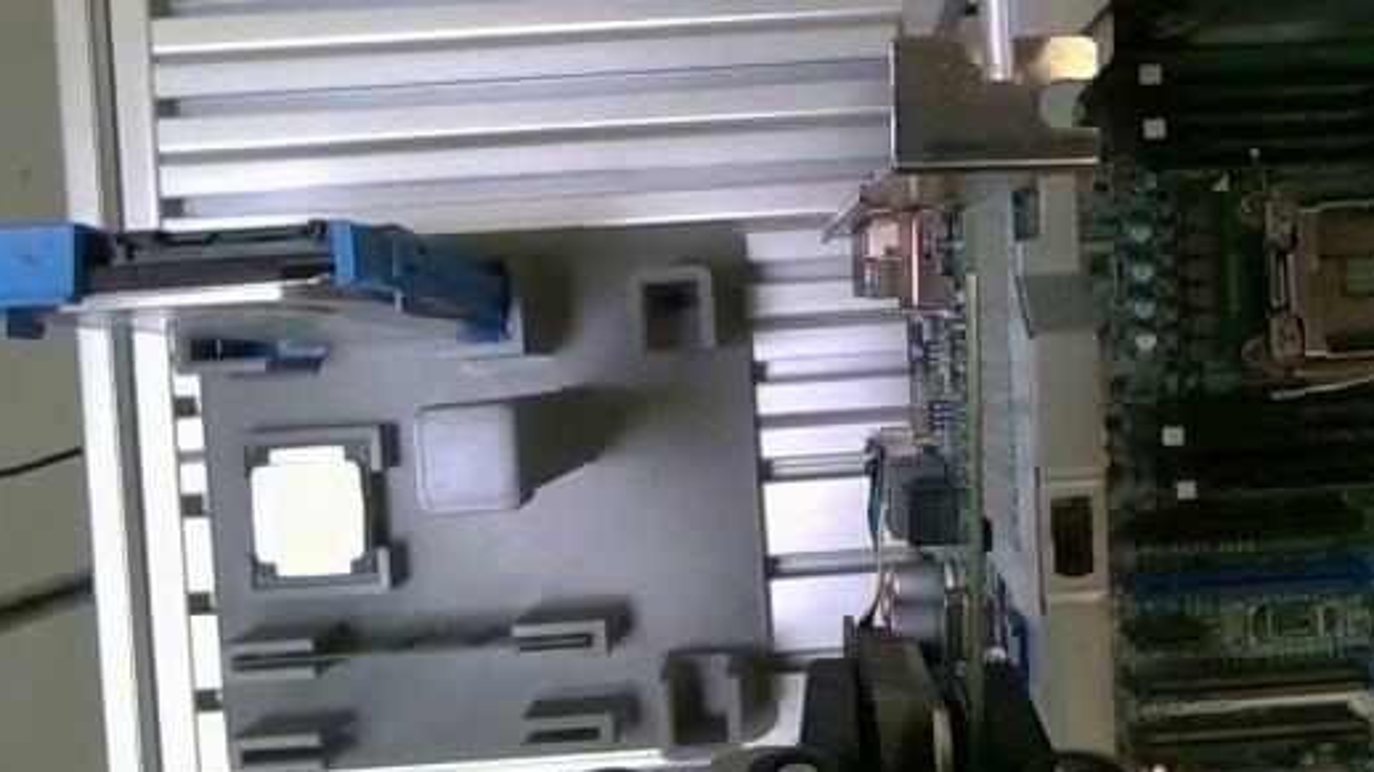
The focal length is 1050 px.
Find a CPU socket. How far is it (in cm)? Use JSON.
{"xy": [1372, 269], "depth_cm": 40.4}
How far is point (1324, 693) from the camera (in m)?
0.41
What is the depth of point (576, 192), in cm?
42.1
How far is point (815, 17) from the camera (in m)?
0.42
